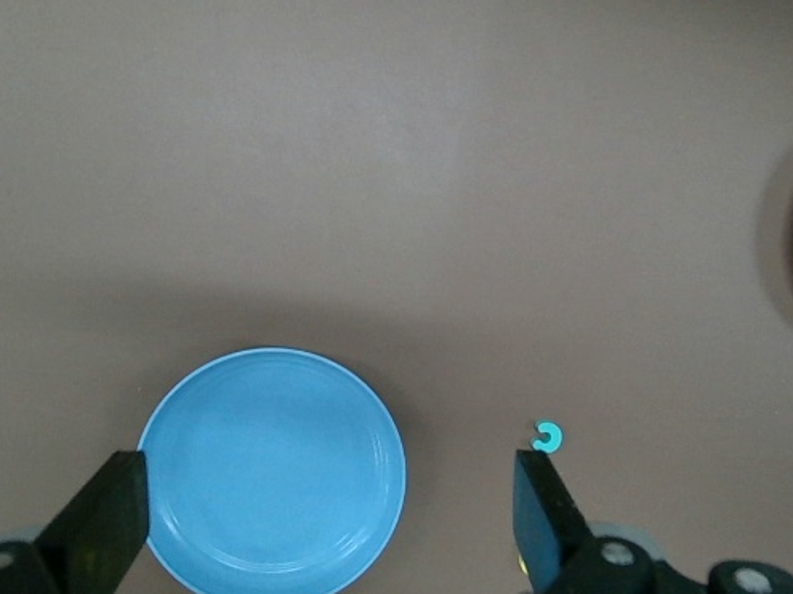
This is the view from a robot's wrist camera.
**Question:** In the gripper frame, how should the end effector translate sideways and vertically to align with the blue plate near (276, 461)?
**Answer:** The gripper should go 63 millimetres left and 142 millimetres down.

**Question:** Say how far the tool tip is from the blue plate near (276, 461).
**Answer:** Estimated at 336 millimetres.

